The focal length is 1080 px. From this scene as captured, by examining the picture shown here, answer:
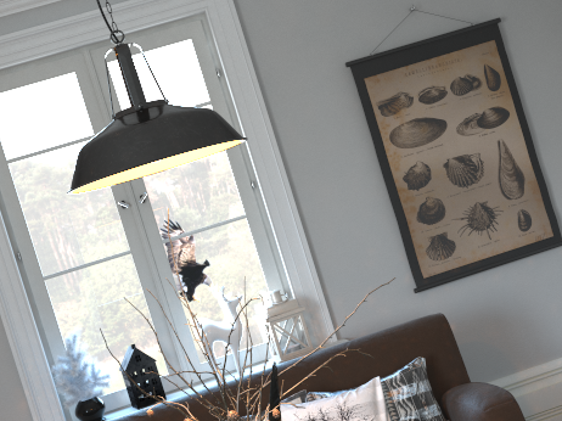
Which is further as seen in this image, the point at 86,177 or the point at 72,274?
the point at 72,274

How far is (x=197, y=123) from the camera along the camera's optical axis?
8.97ft

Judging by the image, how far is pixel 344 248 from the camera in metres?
5.10

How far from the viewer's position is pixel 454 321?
5.17 m

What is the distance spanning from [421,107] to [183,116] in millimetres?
2586

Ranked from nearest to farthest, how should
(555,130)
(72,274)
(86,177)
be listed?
(86,177) < (72,274) < (555,130)

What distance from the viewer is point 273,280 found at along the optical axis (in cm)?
508

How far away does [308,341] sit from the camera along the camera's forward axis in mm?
4881

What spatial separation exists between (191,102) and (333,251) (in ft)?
3.17

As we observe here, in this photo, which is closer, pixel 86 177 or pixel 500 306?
pixel 86 177

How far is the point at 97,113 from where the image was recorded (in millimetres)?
4983

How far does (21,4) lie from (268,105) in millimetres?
1215

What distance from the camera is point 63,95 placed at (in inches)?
196

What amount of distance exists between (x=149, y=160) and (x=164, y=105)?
239 millimetres

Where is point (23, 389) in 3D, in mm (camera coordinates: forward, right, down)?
(4843, -1165, 812)

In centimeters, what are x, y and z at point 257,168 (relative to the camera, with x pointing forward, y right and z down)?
(504, -11, -20)

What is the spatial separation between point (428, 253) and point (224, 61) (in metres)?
1.32

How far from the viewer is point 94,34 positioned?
16.2 ft

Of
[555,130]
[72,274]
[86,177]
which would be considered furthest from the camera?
[555,130]

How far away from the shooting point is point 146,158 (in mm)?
2648

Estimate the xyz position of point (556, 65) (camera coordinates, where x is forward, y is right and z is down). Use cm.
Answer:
(530, 134, -71)

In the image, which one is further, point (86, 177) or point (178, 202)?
point (178, 202)

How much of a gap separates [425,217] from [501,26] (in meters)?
1.01
